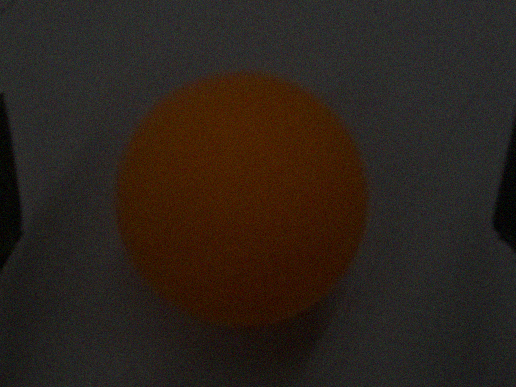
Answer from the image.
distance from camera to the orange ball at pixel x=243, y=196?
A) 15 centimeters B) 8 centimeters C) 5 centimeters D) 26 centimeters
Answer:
B
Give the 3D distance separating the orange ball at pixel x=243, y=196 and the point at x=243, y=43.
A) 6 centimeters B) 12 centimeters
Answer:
A
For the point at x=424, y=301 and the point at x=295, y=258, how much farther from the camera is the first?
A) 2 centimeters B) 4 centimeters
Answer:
B
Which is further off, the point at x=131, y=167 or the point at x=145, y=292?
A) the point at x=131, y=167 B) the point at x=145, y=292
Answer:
B
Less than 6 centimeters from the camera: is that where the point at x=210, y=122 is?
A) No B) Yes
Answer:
A
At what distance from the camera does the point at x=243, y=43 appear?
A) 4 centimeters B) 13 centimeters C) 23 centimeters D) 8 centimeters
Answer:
B
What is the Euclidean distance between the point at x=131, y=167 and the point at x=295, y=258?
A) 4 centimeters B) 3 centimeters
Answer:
B
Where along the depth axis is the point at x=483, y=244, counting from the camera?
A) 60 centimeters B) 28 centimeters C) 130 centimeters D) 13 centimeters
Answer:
D
